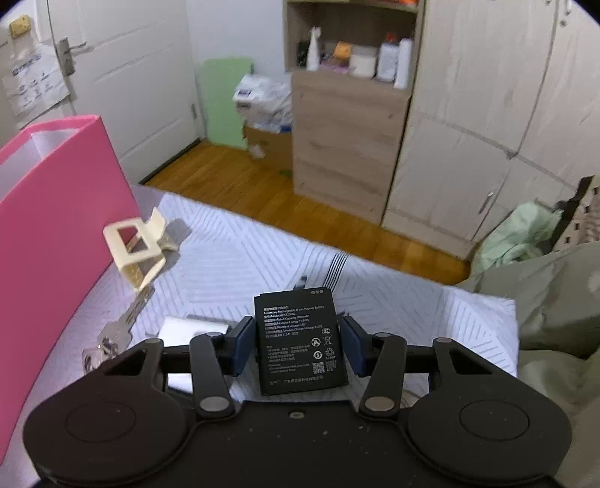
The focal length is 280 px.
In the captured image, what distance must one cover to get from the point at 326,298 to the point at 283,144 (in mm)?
1306

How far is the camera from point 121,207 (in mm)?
196

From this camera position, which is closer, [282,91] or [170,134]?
[282,91]

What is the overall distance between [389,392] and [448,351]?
32 mm

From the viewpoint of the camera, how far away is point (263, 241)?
0.214 meters

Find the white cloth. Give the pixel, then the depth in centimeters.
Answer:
[262, 255], 20.7 centimeters

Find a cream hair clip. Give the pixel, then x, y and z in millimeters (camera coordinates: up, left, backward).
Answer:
[137, 244], at (13, 132, -201)

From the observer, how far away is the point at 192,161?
1.588 metres

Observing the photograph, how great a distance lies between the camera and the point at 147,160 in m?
1.429

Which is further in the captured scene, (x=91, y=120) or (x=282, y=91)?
(x=282, y=91)

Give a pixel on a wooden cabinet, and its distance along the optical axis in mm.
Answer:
(345, 131), 985 mm

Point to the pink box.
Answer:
(56, 206)

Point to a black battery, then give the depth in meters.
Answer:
(300, 338), 0.134 meters

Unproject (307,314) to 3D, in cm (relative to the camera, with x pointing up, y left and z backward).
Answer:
(-2.8, -0.4, -14.0)

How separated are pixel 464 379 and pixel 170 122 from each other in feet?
6.085

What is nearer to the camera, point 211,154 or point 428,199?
point 428,199

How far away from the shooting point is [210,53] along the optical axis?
1291 millimetres

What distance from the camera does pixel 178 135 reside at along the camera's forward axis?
1.560 m

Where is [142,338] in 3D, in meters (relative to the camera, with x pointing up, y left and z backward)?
(-0.054, 0.107, -0.164)

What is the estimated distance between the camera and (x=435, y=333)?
0.550ft

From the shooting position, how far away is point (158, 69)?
1171 millimetres

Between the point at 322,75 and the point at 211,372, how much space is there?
106.8 centimetres
